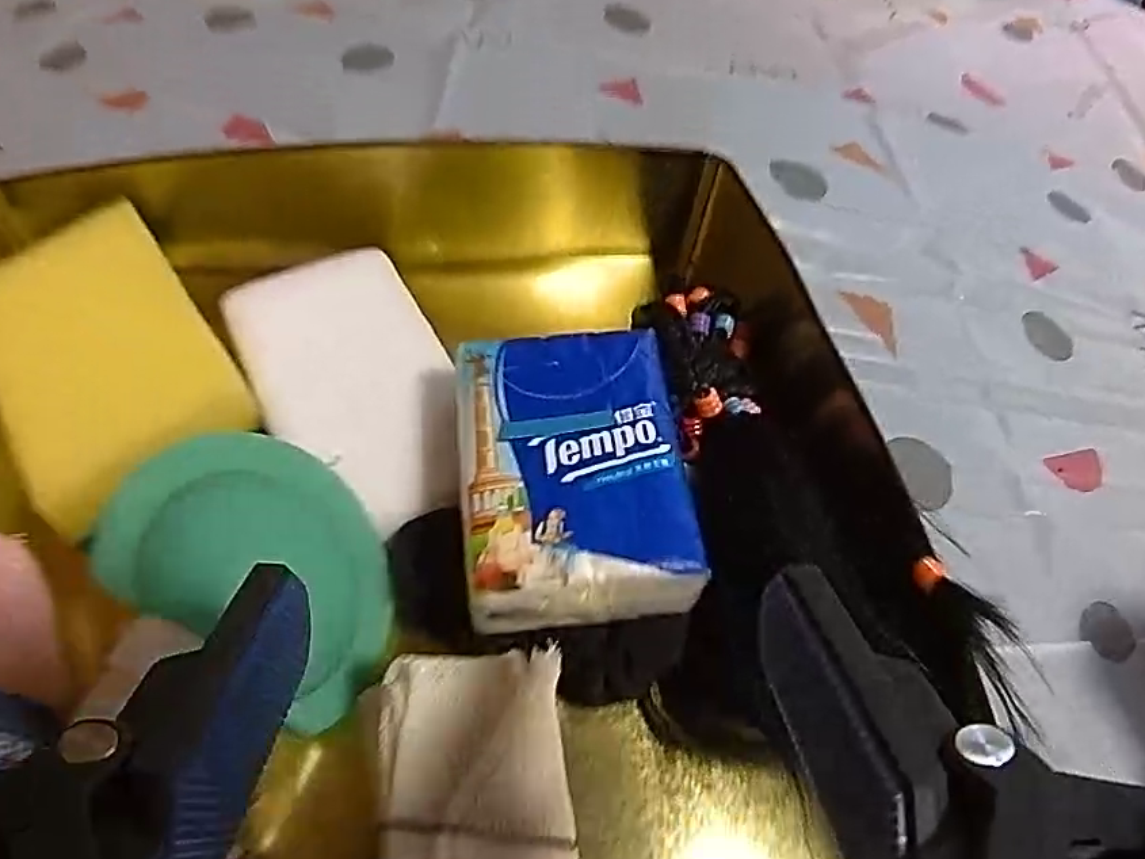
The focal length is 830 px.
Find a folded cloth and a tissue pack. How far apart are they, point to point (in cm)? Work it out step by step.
Folded cloth: pixel (485, 843), depth: about 15.3 cm
Tissue pack: pixel (580, 477), depth: about 18.9 cm
Difference across the image: about 7.7 cm
Depth difference = 18.9 - 15.3 = 3.6 cm
Distance = sqrt(difference across the image^2 + depth difference^2) = sqrt(7.7^2 + 3.6^2) = 8.5 cm
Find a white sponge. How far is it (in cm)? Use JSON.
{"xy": [350, 369], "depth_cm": 23.7}
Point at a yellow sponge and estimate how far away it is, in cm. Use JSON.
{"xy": [92, 355], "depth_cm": 21.9}
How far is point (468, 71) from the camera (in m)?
0.411
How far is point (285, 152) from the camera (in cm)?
26.9
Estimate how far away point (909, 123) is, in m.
0.458
